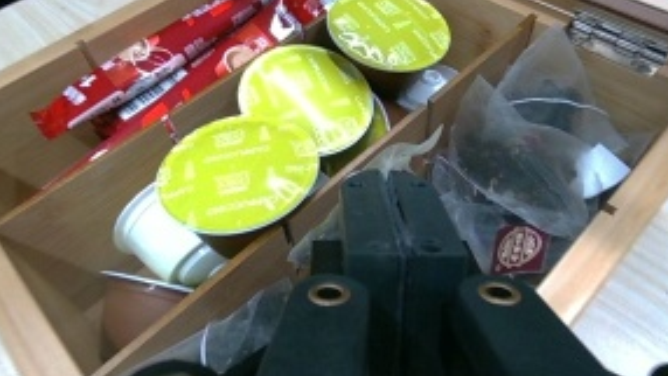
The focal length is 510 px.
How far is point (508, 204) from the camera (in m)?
0.166
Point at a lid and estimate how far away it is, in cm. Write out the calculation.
Position in the image: (237, 173)
Edges: (157, 176), (316, 176)
Size in pixels = 316 − 157 = 159 px
Physical size ≈ 5.2 cm
Distance = focal length × physical size / size in pixels = 510 × 5.2 / 159 = 16.7 cm
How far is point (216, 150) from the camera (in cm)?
16.9
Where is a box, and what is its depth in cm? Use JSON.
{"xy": [26, 232], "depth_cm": 17.2}
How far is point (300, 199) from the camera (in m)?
0.154
